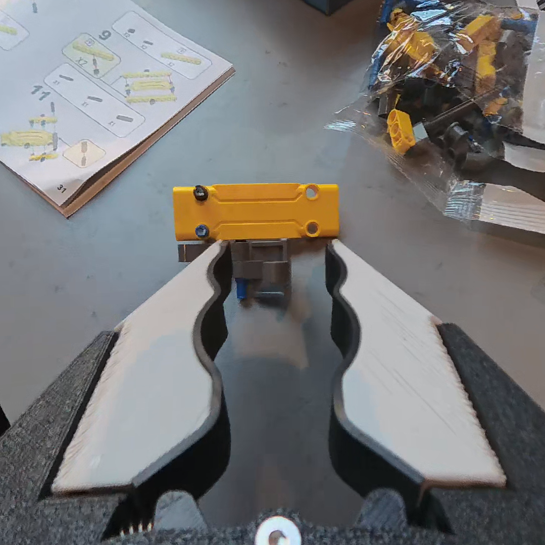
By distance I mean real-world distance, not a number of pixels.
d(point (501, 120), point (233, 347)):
152 millimetres
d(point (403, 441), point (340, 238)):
126 millimetres
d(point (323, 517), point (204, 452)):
94 millimetres
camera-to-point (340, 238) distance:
185 millimetres
